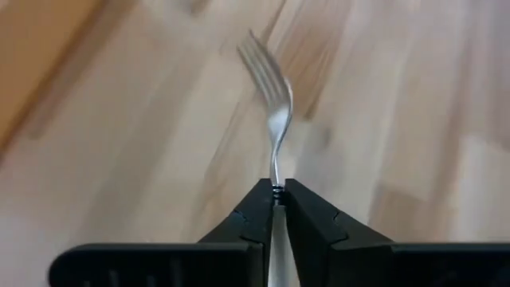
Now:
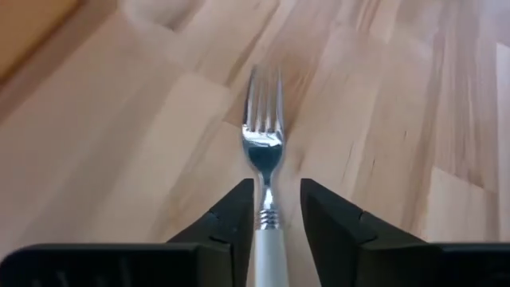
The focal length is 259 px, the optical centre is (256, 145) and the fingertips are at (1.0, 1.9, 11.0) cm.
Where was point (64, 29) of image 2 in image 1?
[92, 26]
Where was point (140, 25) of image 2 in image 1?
[162, 12]
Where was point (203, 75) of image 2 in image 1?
[228, 57]
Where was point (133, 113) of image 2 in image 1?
[165, 101]
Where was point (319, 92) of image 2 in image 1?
[343, 66]
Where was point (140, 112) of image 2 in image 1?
[171, 100]
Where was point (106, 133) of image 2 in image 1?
[142, 122]
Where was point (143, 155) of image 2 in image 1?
[177, 141]
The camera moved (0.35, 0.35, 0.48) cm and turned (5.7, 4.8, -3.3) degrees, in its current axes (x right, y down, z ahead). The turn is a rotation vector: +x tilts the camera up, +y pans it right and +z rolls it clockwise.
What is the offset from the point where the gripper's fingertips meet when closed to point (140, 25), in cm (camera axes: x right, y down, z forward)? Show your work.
Same point in image 1: (162, 12)
Lens distortion: small
With the camera's turn undone = (162, 12) rotated by (-5.7, -4.8, 3.3) degrees = (149, 34)
Disparity in x = 149 − 140 = 9 px, too small to triangulate
Depth by eye ≈ 16.4 cm
Right of the camera = (x − centre x) × depth / focal length = (140 − 256) × 16.4 / 259 = -7.3 cm
Down from the camera = (y − centre y) × depth / focal length = (25 − 145) × 16.4 / 259 = -7.6 cm
Offset = (right, down, depth) − fingertips = (-7.3, -7.6, 16.4) − (1.0, 1.9, 11.0) = (-8.3, -9.5, 5.4) cm
Between the fingers? no
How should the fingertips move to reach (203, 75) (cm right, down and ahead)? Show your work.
Same point in image 1: (228, 57)
Lens distortion: small
With the camera's turn undone = (228, 57) rotated by (-5.7, -4.8, 3.3) degrees = (211, 82)
Disparity in x = 211 − 203 = 8 px, too small to triangulate
Depth by eye ≈ 15.7 cm
Right of the camera = (x − centre x) × depth / focal length = (203 − 256) × 15.7 / 259 = -3.2 cm
Down from the camera = (y − centre y) × depth / focal length = (75 − 145) × 15.7 / 259 = -4.2 cm
Offset = (right, down, depth) − fingertips = (-3.2, -4.2, 15.7) − (1.0, 1.9, 11.0) = (-4.2, -6.1, 4.7) cm
Between the fingers? no
